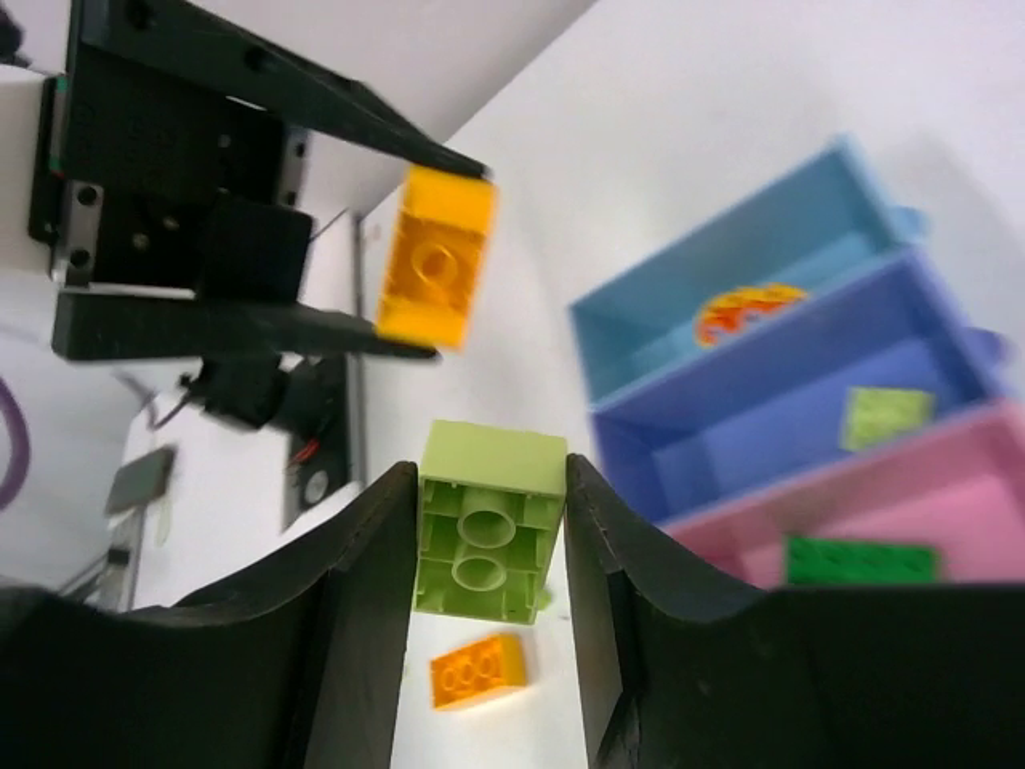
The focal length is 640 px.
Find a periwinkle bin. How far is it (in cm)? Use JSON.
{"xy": [745, 417], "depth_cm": 35.4}
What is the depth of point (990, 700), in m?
0.030
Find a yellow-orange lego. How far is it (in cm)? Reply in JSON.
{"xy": [446, 212], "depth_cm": 21.4}
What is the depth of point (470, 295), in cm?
22.5
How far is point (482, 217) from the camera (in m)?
0.217
